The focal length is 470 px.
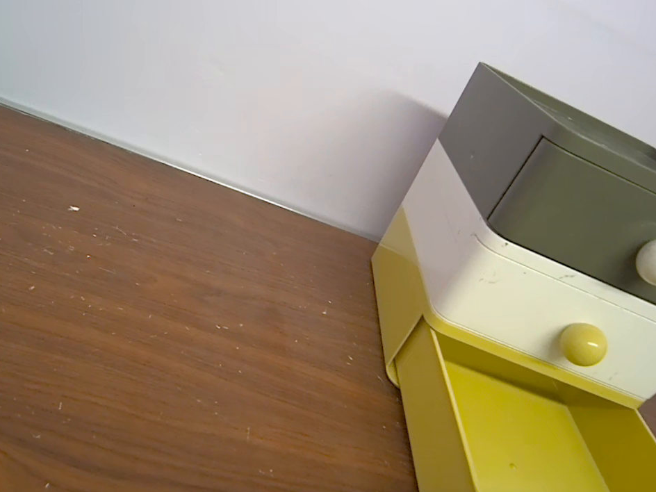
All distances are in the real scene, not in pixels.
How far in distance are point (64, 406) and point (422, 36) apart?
1.537 ft

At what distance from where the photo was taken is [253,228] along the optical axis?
49.7 cm

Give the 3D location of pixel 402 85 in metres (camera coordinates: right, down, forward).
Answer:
(0.080, -0.165, 0.545)

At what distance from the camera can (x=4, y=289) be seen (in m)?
0.295

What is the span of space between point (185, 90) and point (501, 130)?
13.50 inches

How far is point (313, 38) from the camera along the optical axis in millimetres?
513

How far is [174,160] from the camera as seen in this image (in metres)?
0.564

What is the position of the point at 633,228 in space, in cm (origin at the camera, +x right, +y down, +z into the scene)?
(19.0, -0.9, 31.9)

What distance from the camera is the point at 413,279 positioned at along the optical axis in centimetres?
41.5

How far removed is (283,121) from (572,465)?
1.396 feet

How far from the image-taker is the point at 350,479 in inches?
11.91

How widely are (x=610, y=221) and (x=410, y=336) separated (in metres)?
0.159

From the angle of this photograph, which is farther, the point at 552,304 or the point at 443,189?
the point at 443,189

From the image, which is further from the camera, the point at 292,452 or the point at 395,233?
the point at 395,233

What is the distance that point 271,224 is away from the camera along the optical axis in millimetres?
520

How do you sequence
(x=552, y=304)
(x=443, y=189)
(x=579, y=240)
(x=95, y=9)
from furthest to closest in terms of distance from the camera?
(x=95, y=9)
(x=443, y=189)
(x=552, y=304)
(x=579, y=240)

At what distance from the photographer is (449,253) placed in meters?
0.367

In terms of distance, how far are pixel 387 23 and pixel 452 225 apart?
0.806 ft

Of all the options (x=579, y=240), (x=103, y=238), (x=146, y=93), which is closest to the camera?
(x=579, y=240)

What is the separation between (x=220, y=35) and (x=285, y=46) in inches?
2.75

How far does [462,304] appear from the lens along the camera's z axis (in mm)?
352

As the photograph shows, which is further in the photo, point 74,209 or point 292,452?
point 74,209

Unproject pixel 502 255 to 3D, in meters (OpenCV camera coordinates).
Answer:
(0.116, 0.008, 0.333)
